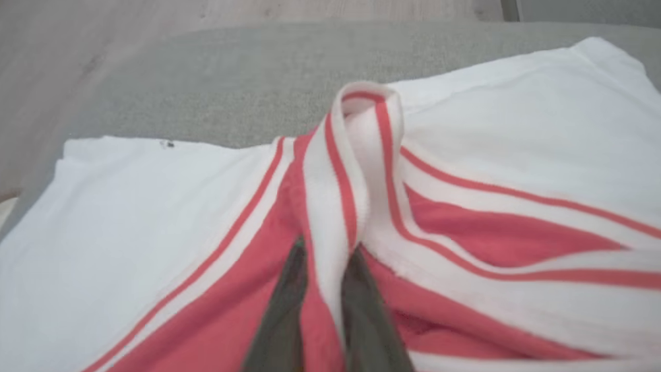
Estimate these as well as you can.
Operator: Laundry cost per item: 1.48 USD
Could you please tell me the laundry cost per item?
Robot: The laundry cost is 1.48 USD per item.
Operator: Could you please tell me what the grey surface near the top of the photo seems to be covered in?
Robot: Woven fabric
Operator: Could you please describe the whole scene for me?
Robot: A red and white piece of clothing or cloth with striped trim lies spread over a grey, upholstered-looking surface. Part of it is raised into a fold in the middle, just above the dark, blurry gripper fingers at the bottom of the photo. A pale grey-brown floor shows in the upper left.
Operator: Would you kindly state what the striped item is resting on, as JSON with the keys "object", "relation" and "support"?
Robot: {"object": "striped item", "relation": "on", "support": "grey padded surface"}
Operator: If I'm looking through this camera, how far away is pixel x=375, y=48?
Robot: Its depth is about 8 inches.
